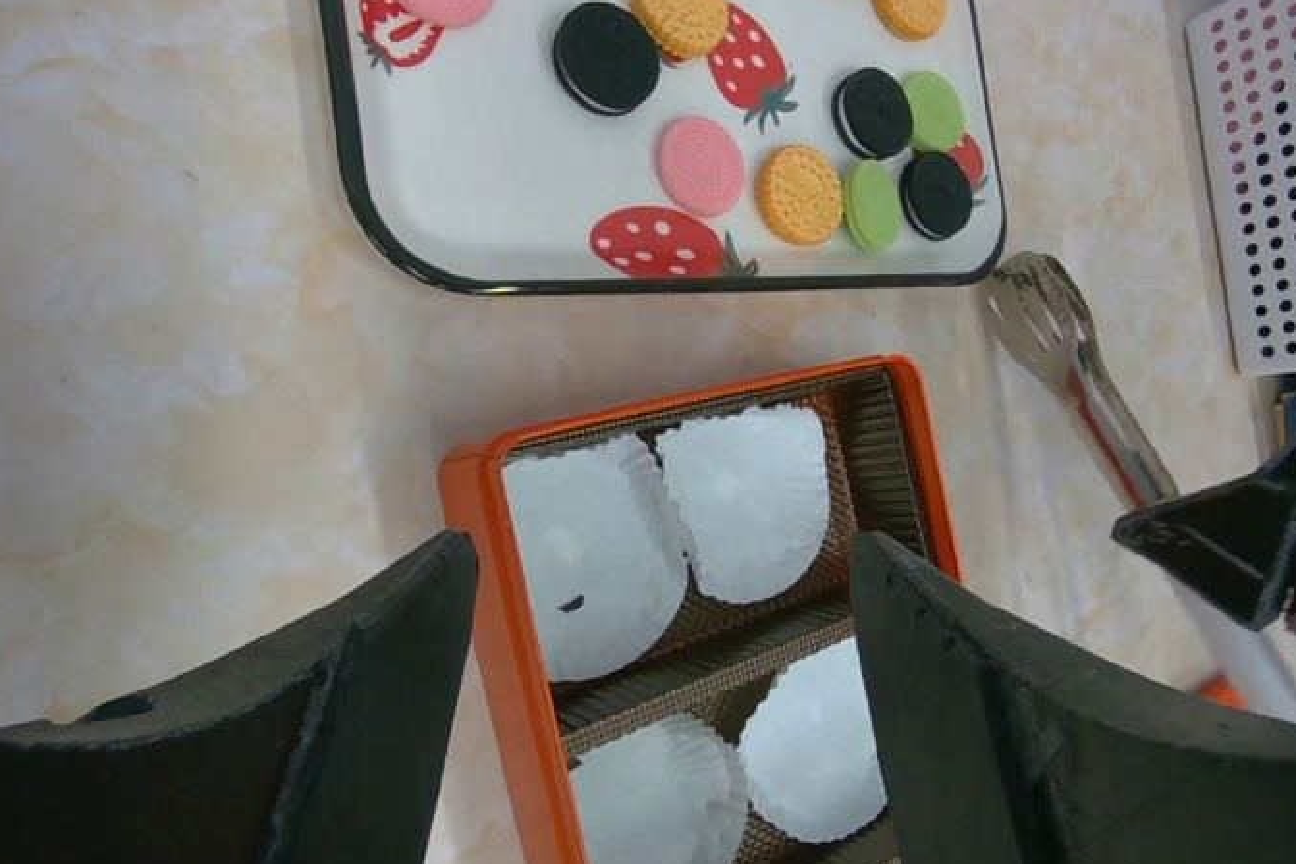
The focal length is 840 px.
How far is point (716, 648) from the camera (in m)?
0.34
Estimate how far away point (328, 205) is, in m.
0.30
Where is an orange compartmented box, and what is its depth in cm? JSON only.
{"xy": [699, 675], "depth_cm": 31.5}
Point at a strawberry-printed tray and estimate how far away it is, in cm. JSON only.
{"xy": [500, 182], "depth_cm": 33.0}
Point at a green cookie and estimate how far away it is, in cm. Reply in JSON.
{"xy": [870, 184], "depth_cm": 41.5}
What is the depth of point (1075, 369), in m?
0.46
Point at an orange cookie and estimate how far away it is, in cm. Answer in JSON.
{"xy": [801, 201], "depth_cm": 39.5}
